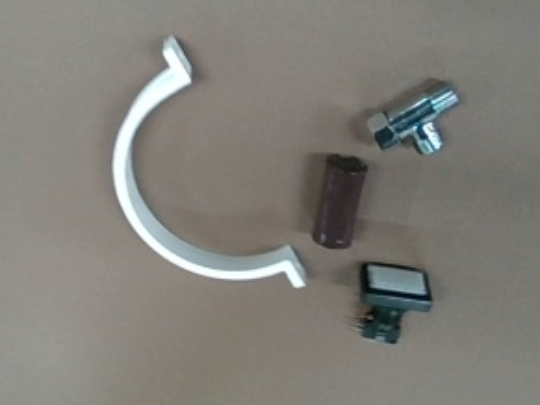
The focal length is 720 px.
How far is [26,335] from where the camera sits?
1.914ft

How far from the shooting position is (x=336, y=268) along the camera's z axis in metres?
0.55

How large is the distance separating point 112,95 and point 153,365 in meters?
0.23

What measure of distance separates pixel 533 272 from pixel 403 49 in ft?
0.65

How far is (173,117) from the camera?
0.50 m

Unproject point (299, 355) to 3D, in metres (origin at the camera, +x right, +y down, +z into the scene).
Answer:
(0.023, 0.124, 0.587)

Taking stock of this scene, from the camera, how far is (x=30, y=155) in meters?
0.51

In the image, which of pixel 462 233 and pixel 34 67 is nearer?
pixel 34 67

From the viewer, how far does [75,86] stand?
491 mm

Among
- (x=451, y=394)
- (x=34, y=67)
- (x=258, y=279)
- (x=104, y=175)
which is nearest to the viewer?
(x=34, y=67)

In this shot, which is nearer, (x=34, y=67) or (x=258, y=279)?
(x=34, y=67)

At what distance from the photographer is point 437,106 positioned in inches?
18.70

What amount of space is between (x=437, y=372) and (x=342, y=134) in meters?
0.22

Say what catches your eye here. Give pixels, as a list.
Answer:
- white half ring [138, 205]

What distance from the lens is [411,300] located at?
20.55 inches

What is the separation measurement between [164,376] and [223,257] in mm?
129

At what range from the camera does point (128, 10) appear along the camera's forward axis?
1.537 ft

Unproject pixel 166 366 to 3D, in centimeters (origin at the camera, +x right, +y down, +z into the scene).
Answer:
(-8.7, 13.7, 59.5)
